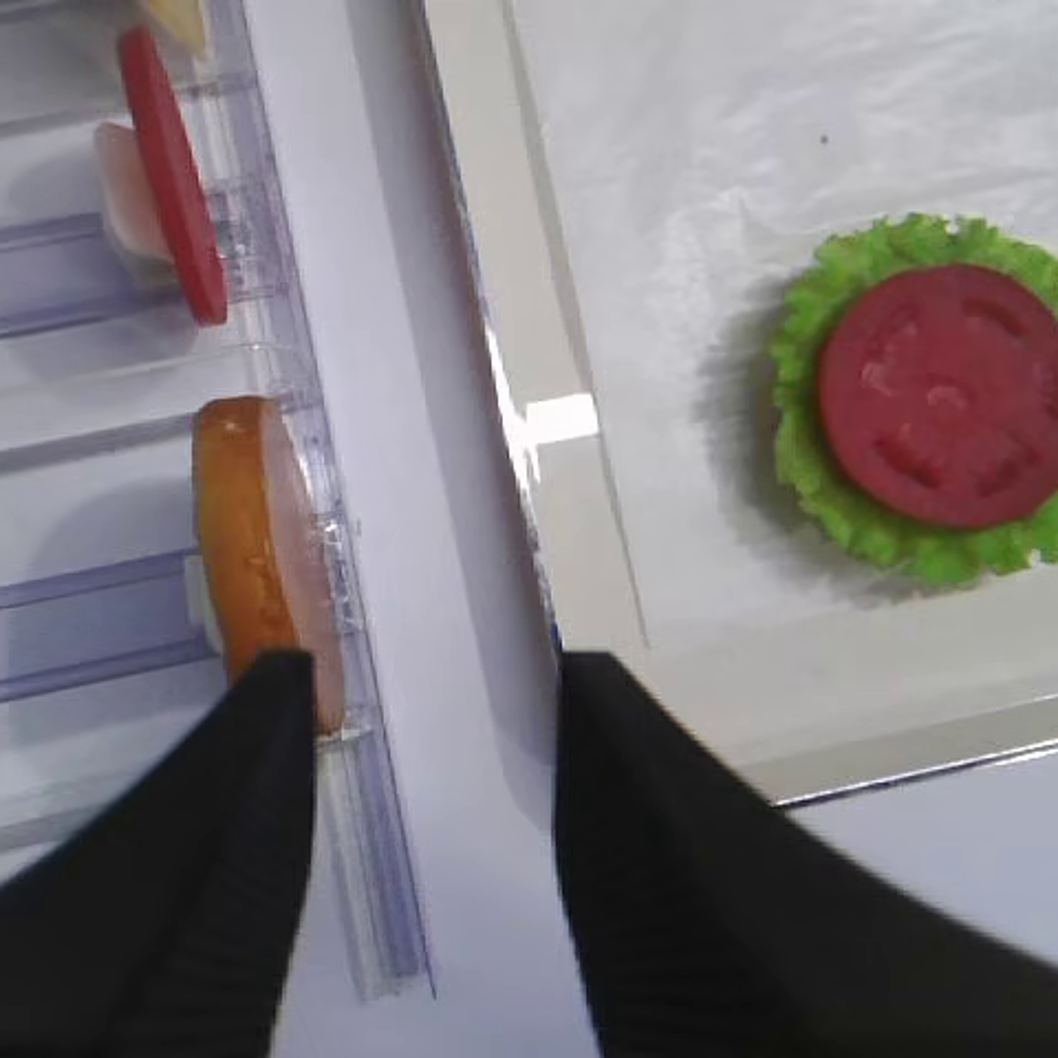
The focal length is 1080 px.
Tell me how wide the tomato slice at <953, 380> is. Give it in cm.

Around 8.0 centimetres across.

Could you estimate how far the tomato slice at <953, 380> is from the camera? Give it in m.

Its depth is about 0.327 metres.

